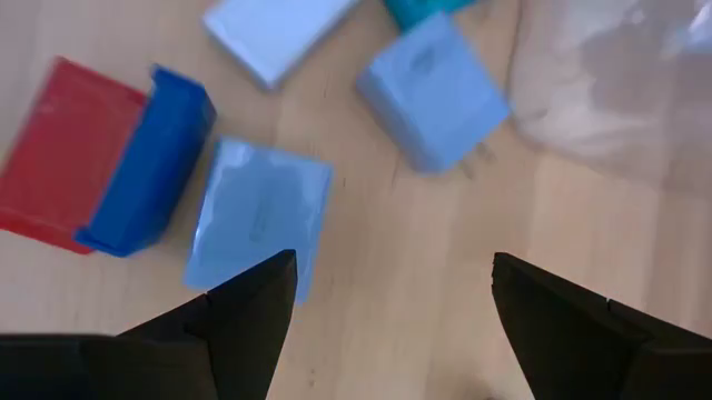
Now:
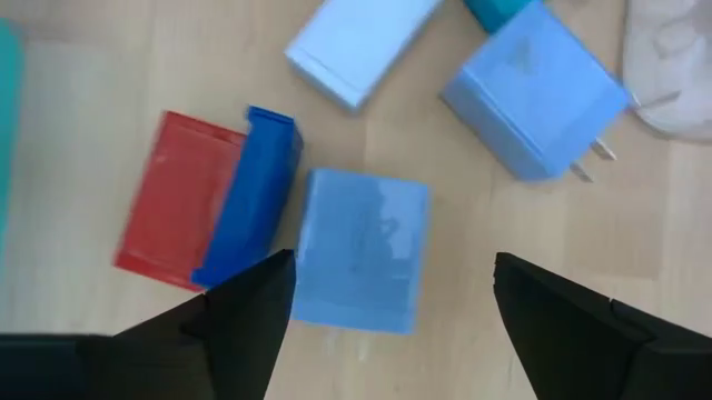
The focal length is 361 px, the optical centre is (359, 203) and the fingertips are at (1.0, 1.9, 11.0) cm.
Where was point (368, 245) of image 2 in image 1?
[271, 218]
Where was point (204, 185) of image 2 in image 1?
[97, 142]
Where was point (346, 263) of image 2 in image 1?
[248, 233]
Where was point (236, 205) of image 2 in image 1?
[132, 164]
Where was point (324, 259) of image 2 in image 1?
[226, 228]
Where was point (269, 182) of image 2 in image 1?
[174, 147]
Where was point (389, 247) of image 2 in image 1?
[292, 222]
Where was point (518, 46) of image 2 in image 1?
[423, 50]
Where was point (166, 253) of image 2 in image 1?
[46, 210]
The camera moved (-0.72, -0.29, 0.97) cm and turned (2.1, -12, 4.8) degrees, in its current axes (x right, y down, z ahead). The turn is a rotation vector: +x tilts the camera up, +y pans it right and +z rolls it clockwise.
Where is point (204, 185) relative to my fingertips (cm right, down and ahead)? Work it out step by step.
Same point in image 1: (97, 142)
Lens distortion: small
Without the rotation = (97, 142) rotated by (-2.1, 12, -4.8) degrees = (196, 178)
Shift in x = 196 - 204 = -8 px, too small to triangulate
Estimated depth ≈ 13.1 cm
Right of the camera = (x - centre x) · depth / focal length = (204 - 359) · 13.1 / 361 = -5.6 cm
Down from the camera = (y - centre y) · depth / focal length = (185 - 203) · 13.1 / 361 = -0.7 cm
From the fingertips = (right, down, depth) - fingertips = (-5.6, -0.7, 13.1) - (1.0, 1.9, 11.0) = (-6.6, -2.6, 2.1) cm
Would closing now pinch that exact spot? no
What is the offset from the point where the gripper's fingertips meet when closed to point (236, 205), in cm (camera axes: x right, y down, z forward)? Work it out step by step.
Same point in image 1: (132, 164)
Lens distortion: small
Without the rotation = (132, 164) rotated by (-2.1, 12, -4.8) degrees = (225, 195)
Shift in x = 225 - 236 = -11 px
Pixels from centre = 225 - 359 = -134 px
Depth = (focal length · move right - pixels from centre · move ahead) / shift = (361 · (-0.72) - (-134) · 0.97) / (-11) = (-259.92 - (-129.98)) / (-11) = -129.94 / (-11) = 11.8 cm
Right of the camera = (x - centre x) · depth / focal length = (236 - 359) · 11.8 / 361 = -4.0 cm
Down from the camera = (y - centre y) · depth / focal length = (205 - 203) · 11.8 / 361 = 0.1 cm
From the fingertips = (right, down, depth) - fingertips = (-4.0, 0.1, 11.8) - (1.0, 1.9, 11.0) = (-5.0, -1.8, 0.8) cm
Would closing now pinch that exact spot? no
